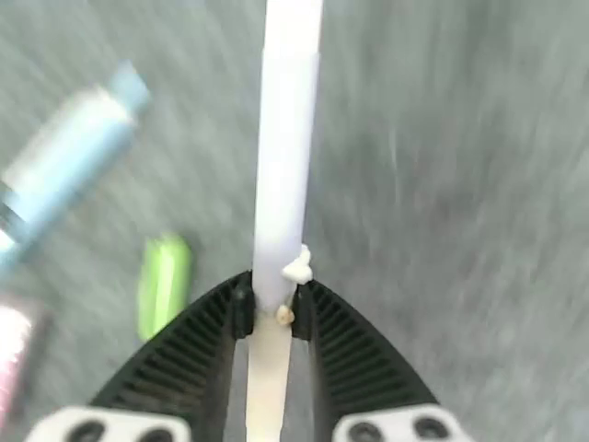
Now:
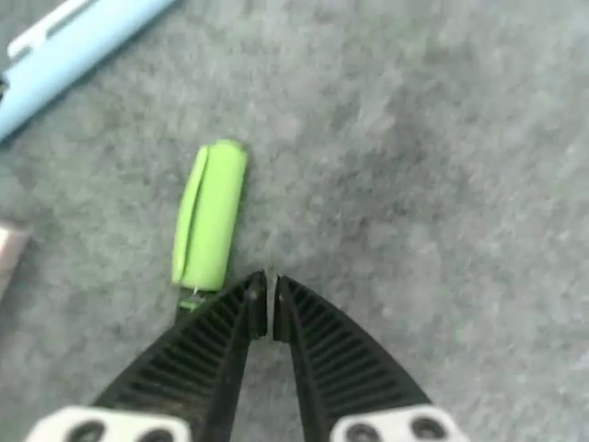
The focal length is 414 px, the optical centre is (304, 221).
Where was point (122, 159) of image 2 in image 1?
[104, 250]
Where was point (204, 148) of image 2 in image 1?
[157, 245]
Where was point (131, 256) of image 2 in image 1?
[116, 314]
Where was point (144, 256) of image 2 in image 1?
[126, 314]
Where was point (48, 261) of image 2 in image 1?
[63, 320]
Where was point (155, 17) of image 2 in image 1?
[115, 144]
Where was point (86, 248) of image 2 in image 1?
[86, 310]
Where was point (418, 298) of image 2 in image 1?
hidden
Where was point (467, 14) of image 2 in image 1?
[381, 105]
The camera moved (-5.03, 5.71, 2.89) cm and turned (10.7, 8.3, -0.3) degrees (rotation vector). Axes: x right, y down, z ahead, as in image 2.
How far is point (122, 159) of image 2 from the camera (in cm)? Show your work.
In image 1: (104, 250)
Lens distortion: small
Without the rotation = (104, 250) rotated by (-10.7, -8.3, 0.3) degrees = (15, 335)
Parallax in y = 335 - 159 = 176 px
Pixels from centre = 335 - 221 = 114 px
Depth = (focal length * move down - pixels from centre * move ahead) / parallax = (414 * 5.71 - 114 * 2.89) / 176 = (2363.94 - 329.46) / 176 = 2034.48 / 176 = 11.6 cm
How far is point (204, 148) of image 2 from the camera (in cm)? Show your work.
In image 1: (157, 245)
Lens distortion: small
Without the rotation = (157, 245) rotated by (-10.7, -8.3, 0.3) degrees = (79, 328)
Parallax in y = 328 - 148 = 180 px
Pixels from centre = 328 - 221 = 107 px
Depth = (focal length * move down - pixels from centre * move ahead) / parallax = (414 * 5.71 - 107 * 2.89) / 180 = (2363.94 - 309.23) / 180 = 2054.71 / 180 = 11.4 cm
